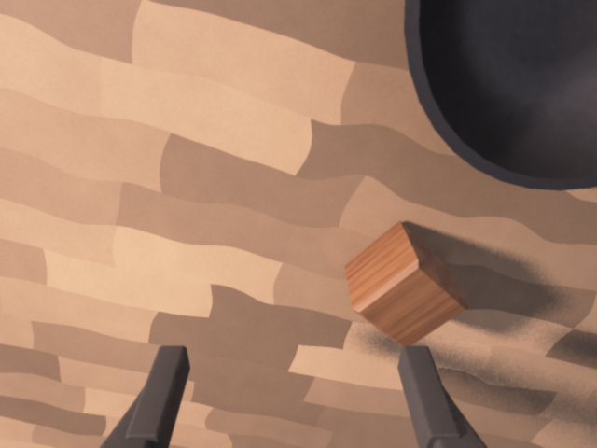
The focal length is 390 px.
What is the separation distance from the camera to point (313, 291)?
5.90 inches

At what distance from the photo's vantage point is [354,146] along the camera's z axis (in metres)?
0.121

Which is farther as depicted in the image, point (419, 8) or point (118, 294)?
point (118, 294)

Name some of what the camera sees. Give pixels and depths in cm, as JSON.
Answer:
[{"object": "block", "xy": [403, 287], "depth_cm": 11.6}]

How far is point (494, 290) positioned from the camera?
150 mm

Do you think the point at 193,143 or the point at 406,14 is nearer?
the point at 406,14

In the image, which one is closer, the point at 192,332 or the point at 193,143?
the point at 193,143

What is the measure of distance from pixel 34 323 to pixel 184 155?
0.099 m

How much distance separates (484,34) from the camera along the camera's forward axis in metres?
0.102

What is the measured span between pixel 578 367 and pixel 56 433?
245 mm

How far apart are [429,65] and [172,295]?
11.8 cm

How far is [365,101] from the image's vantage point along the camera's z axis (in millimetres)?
115

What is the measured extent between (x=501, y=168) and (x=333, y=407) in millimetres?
137

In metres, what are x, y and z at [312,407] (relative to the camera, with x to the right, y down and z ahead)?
(0.006, 0.086, 0.184)

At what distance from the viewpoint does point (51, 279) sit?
14.7 cm

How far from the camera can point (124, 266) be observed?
144mm

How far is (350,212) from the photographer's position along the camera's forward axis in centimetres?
13.3

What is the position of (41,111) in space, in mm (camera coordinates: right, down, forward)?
(-76, -33, 116)
